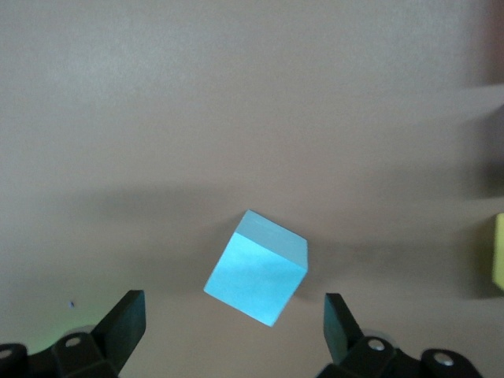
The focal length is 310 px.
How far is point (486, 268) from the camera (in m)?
0.264
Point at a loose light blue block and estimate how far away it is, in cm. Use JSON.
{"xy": [257, 268], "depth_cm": 22.9}
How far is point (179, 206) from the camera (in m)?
0.290
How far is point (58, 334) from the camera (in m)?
0.353
